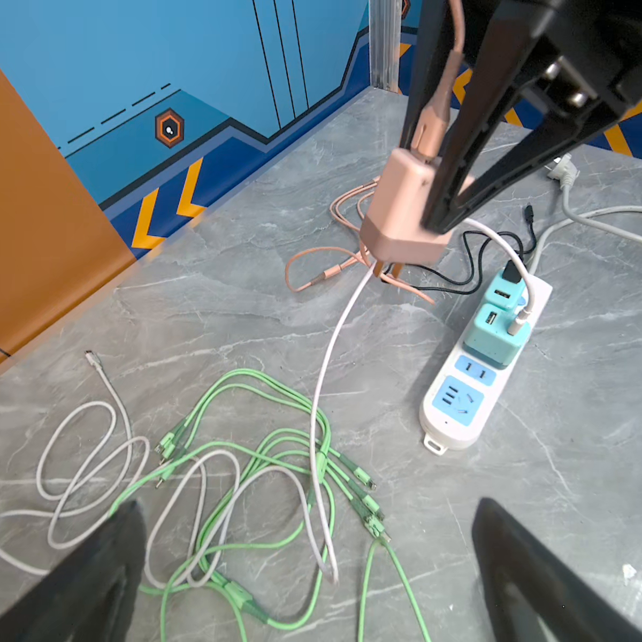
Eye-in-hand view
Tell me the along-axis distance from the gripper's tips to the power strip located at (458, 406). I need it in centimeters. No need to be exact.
18 cm from the fingertips.
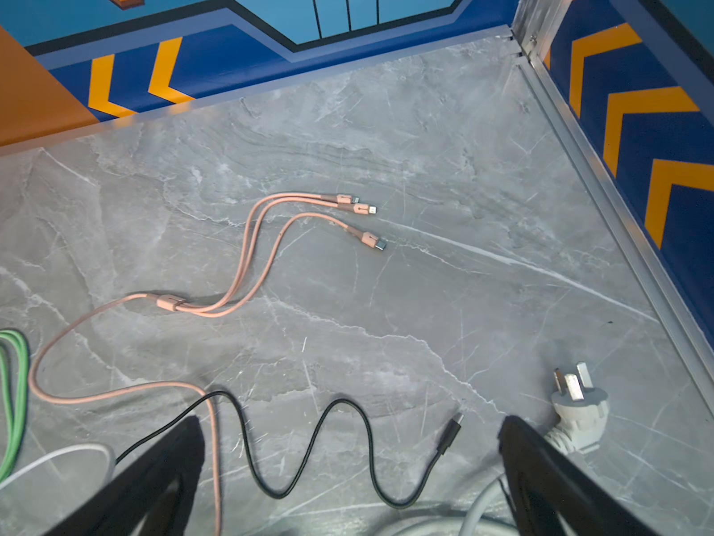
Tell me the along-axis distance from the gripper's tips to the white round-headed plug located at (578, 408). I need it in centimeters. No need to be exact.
7 cm from the fingertips.
